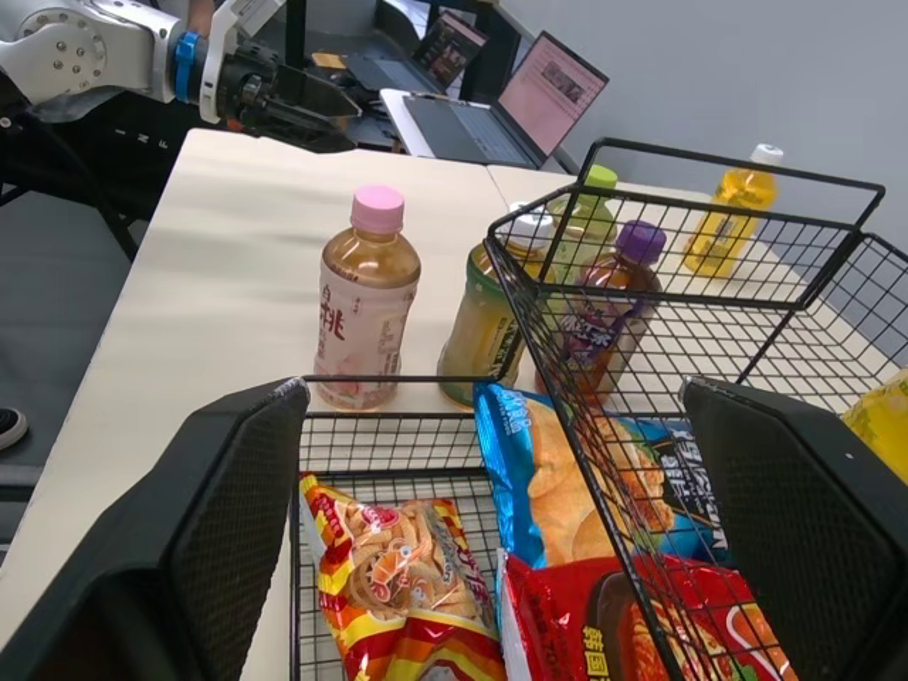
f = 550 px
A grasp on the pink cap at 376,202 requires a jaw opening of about 28 mm.
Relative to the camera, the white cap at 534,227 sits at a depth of 325 mm.
